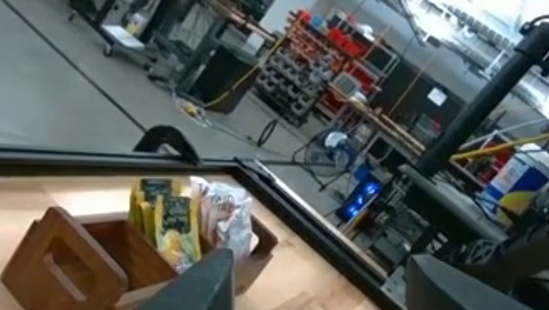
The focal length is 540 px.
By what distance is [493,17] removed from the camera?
4569 mm

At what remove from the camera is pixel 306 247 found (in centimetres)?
75.8

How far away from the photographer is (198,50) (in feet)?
12.710

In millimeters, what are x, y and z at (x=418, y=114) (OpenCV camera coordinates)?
(1200, -334, 4498)

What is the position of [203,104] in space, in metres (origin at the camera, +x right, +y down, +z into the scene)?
(-0.504, -0.358, 3.892)

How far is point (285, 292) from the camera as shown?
60.6 cm

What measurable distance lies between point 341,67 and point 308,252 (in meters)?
3.951

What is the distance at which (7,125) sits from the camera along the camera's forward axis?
7.068 ft

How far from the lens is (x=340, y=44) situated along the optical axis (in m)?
4.591

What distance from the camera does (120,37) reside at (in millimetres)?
3822

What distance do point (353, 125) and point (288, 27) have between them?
1.015 meters

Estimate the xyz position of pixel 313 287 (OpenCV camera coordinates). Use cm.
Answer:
(4.8, 16.3, 65.5)

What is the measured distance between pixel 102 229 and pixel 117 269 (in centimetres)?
6.7

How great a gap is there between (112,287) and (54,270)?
0.041 metres

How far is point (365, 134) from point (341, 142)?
8.04 inches

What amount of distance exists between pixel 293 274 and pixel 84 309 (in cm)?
36.2

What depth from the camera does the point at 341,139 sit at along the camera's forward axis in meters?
4.283

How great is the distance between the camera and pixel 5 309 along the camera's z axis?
0.336 metres

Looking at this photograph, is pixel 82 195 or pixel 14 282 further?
pixel 82 195
